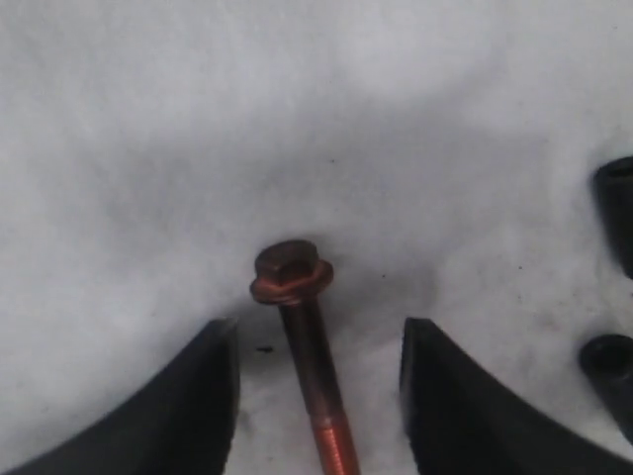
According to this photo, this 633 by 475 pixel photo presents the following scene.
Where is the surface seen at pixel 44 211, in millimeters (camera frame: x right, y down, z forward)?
(-62, -1, 113)

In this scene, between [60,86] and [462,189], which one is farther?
[462,189]

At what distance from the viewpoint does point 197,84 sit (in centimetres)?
11.6

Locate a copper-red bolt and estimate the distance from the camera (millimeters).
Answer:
(309, 369), 124 millimeters

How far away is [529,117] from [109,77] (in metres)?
0.110

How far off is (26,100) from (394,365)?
0.114 m

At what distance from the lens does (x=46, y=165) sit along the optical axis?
111 millimetres

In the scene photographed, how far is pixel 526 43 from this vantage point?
0.135 m

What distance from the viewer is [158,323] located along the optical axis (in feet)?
0.402

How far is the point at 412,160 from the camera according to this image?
13.2cm

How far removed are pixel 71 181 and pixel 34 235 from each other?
1.5 cm

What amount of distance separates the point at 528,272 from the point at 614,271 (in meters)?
0.031

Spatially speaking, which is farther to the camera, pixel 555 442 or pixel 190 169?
pixel 190 169

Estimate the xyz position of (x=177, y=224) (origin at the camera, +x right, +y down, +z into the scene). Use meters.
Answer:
(-0.034, 0.002, 0.120)

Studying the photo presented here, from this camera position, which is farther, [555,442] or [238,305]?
[238,305]

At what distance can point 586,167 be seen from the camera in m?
0.145

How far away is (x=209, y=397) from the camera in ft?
0.292

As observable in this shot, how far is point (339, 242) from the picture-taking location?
0.131 meters
